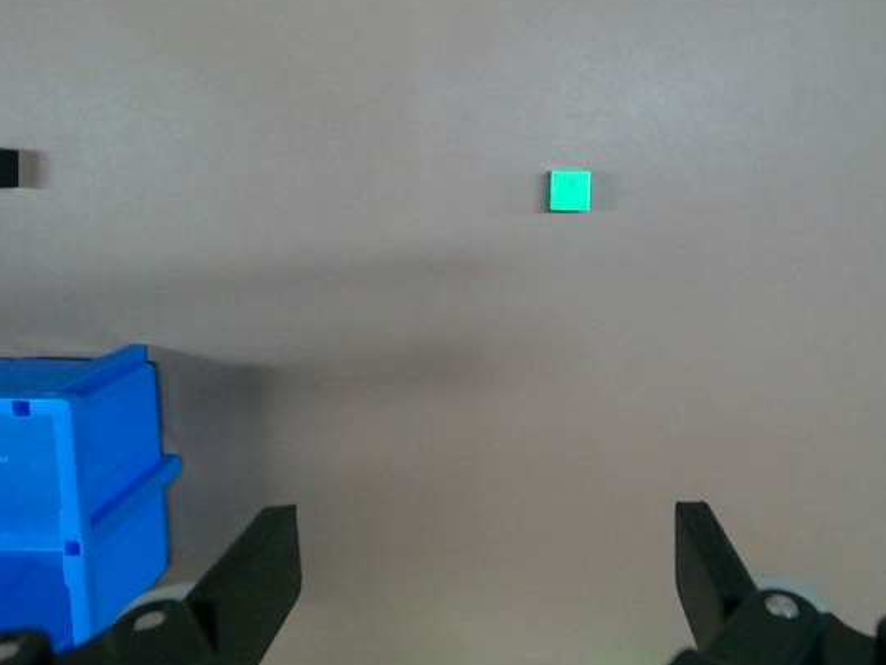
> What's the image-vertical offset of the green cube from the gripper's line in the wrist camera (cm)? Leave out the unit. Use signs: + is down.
-9.9
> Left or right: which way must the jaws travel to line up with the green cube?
right
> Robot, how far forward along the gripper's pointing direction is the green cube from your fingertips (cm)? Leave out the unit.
42.2
